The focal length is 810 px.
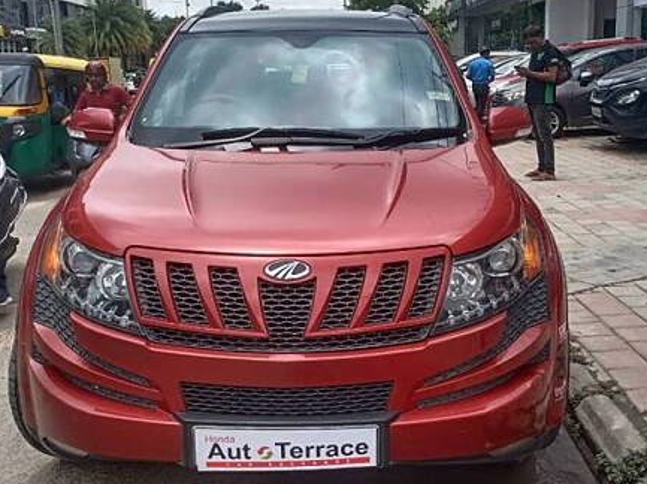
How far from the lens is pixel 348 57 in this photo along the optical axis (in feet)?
12.5

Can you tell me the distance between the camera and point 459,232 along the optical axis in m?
2.48

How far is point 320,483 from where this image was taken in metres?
3.11

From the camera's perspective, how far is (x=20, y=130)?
9.49m

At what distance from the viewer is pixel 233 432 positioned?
238 cm

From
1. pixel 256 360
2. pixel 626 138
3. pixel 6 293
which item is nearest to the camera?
pixel 256 360

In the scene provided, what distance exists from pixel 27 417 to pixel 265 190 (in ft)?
3.52

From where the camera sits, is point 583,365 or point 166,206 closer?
point 166,206

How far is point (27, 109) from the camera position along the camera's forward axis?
9852 millimetres

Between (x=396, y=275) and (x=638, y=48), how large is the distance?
1334 centimetres

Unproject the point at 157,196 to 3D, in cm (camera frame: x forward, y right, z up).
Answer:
(270, -55, 15)

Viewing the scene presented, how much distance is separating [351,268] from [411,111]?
53.9 inches

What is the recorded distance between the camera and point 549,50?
937 centimetres

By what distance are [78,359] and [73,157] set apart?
295 inches

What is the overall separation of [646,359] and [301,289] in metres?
2.36

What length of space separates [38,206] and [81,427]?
752cm

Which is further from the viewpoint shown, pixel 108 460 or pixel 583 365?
pixel 583 365

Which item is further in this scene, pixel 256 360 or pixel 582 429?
pixel 582 429

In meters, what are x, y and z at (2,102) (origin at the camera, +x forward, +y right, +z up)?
(9.82, -3.90, 1.70)

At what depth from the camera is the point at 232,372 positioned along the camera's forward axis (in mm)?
2350

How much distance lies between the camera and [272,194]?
267cm

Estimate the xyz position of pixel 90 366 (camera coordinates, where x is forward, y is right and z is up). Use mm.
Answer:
(2482, -711, -380)

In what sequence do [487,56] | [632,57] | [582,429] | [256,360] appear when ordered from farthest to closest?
[487,56], [632,57], [582,429], [256,360]
